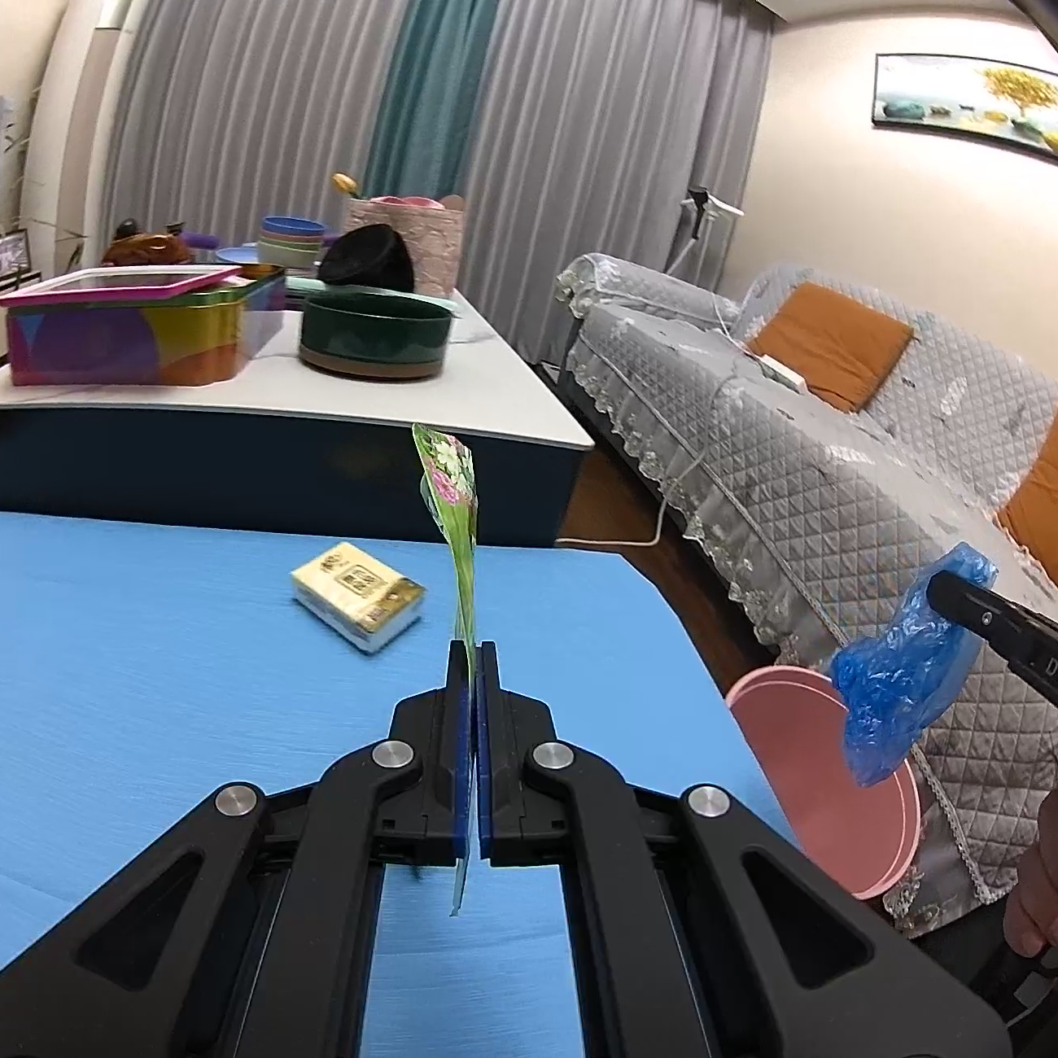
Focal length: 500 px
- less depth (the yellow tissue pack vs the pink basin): the yellow tissue pack
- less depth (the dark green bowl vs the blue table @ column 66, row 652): the blue table
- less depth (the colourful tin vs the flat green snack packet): the flat green snack packet
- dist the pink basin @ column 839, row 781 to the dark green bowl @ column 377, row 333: 62.7 cm
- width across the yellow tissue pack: 7.6 cm
